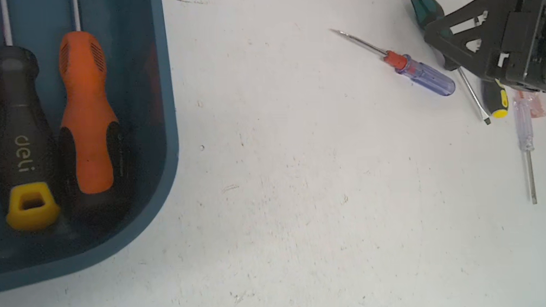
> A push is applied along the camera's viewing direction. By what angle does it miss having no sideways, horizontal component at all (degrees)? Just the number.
33
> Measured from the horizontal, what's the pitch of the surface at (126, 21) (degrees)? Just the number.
81
